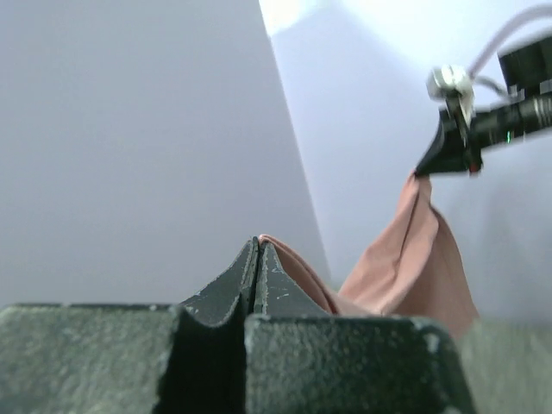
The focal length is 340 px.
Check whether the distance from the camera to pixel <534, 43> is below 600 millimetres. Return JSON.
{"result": true}

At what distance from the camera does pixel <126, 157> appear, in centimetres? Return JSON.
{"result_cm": 72.9}

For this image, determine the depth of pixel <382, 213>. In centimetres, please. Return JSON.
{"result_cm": 98.3}

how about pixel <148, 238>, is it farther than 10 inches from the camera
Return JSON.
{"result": true}

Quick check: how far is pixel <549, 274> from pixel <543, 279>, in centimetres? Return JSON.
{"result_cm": 1.7}

